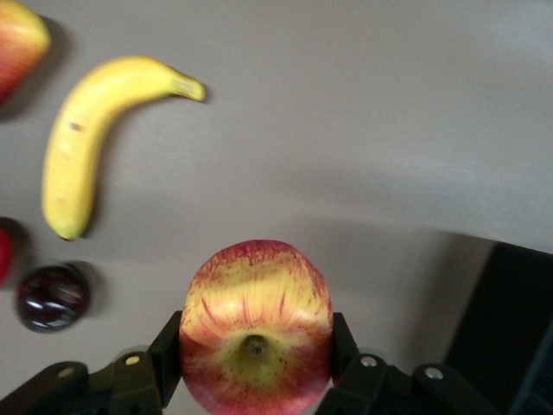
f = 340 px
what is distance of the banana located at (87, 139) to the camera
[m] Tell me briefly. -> The camera is 0.285 m from the banana located at (87, 139).
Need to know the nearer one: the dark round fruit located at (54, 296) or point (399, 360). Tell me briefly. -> The dark round fruit located at (54, 296) is nearer.
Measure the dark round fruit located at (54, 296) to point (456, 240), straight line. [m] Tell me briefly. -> 0.396 m
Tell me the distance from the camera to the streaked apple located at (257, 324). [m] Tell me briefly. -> The depth is 0.123 m.
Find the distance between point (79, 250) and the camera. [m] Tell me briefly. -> Point (79, 250) sits about 0.334 m away.
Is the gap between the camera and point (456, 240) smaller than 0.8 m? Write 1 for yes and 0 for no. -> 1
